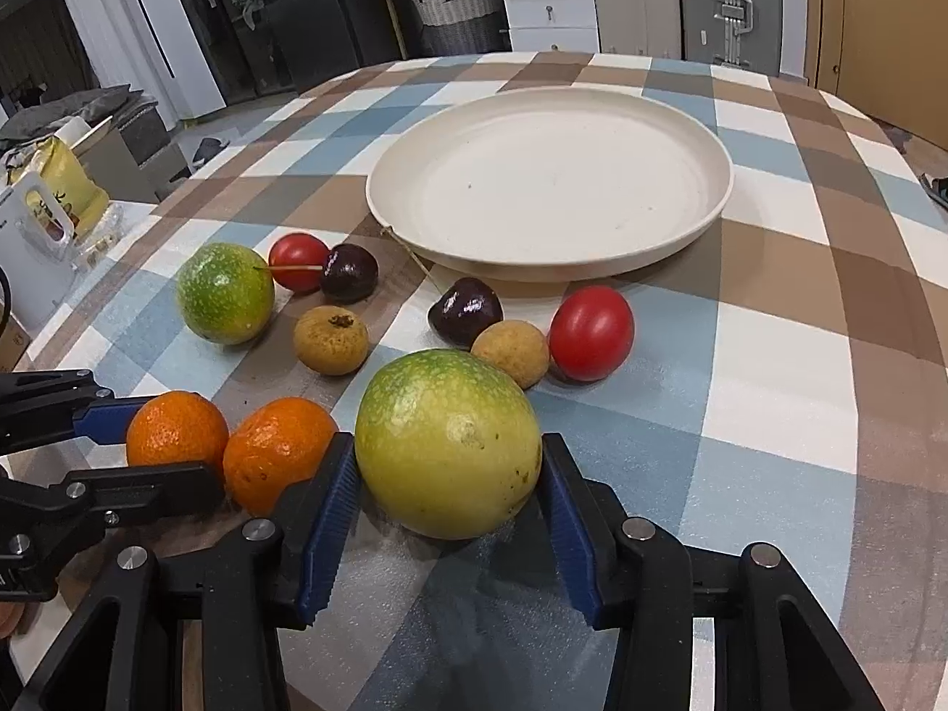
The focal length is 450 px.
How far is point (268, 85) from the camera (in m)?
2.605
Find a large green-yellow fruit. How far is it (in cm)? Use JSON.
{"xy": [447, 435], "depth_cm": 10.3}
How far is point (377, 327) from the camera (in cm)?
20.7
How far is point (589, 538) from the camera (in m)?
0.075
